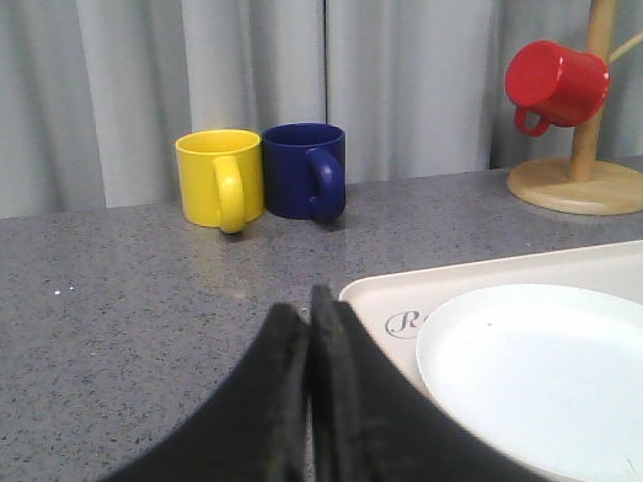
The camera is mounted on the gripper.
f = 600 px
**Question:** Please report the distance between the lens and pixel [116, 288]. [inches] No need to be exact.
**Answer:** 20 inches

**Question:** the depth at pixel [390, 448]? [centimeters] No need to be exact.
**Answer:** 7 centimeters

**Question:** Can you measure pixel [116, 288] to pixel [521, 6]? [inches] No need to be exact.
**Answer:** 21 inches

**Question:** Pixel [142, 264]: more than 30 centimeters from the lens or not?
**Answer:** yes

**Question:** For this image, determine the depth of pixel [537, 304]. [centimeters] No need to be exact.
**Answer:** 45 centimeters

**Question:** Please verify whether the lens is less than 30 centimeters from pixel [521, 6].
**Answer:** no

